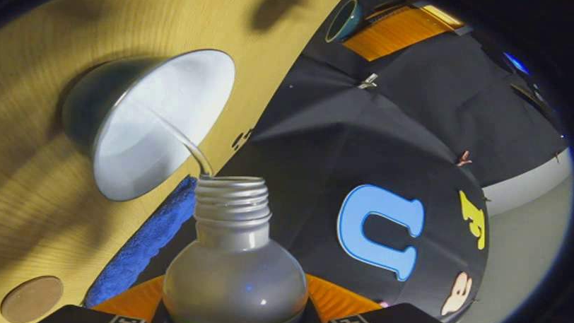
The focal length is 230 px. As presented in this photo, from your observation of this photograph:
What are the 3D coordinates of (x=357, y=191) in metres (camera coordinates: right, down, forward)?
(0.218, 0.094, 0.687)

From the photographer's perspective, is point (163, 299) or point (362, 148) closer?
point (163, 299)

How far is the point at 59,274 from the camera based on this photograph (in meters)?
0.084

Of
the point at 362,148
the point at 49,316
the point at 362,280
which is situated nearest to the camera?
the point at 49,316

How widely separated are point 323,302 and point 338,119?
28.75 inches

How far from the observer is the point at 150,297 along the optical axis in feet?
0.259

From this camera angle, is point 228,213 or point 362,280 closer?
point 228,213

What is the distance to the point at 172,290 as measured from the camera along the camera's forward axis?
7.4 centimetres

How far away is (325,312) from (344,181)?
64.0 cm

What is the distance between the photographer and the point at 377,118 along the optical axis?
76.6 centimetres

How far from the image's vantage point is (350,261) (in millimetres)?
590

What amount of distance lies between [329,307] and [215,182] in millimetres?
83

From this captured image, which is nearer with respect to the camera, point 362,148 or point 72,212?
point 72,212

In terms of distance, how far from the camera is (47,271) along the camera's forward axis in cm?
7.1

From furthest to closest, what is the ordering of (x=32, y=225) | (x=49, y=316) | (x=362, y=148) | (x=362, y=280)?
1. (x=362, y=148)
2. (x=362, y=280)
3. (x=32, y=225)
4. (x=49, y=316)

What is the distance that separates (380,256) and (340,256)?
0.133 m

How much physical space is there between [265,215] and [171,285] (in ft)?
0.178

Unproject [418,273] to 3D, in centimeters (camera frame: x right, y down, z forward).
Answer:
(45.7, 35.9, 57.9)

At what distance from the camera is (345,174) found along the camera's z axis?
0.710m

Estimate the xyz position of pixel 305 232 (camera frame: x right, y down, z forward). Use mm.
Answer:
(59, 227, 648)

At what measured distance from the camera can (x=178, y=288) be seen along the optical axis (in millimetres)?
73

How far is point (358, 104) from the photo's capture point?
781 millimetres

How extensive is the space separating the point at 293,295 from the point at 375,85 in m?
0.886
